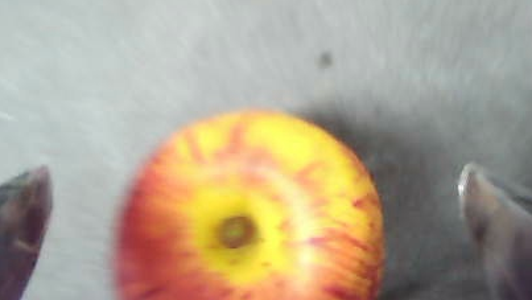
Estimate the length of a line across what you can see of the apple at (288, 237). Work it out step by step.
Real size ≈ 6.2 cm
Opposite edges: (115, 265), (382, 222)
Apparent size = sqrt((382 - 115)^2 + (265 - 222)^2) = 270 px
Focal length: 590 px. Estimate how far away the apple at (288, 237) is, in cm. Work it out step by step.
Depth = focal length * real size / apparent size = 590 * 6.2 / 270 = 13.5 cm
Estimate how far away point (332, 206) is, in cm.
13.2
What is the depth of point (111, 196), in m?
0.200
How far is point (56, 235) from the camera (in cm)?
19.8
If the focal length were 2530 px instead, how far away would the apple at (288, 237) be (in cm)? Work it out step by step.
Depth = focal length * real size / apparent size = 2530 * 6.2 / 270 = 58.1 cm
